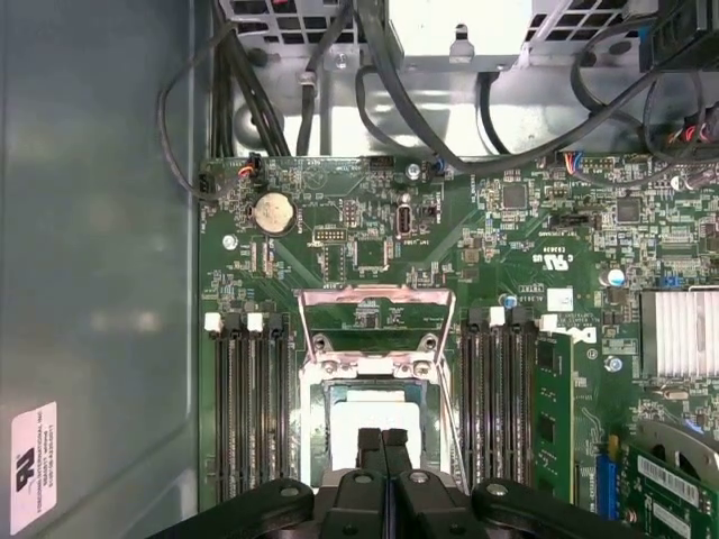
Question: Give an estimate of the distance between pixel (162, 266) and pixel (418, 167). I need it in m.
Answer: 0.131 m

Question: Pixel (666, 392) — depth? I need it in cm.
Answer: 22.2 cm

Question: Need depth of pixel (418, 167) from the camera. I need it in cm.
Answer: 22.7 cm

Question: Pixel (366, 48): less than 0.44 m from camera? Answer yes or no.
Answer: yes

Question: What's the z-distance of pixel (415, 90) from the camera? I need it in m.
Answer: 0.244 m

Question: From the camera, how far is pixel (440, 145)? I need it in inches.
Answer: 7.6 in

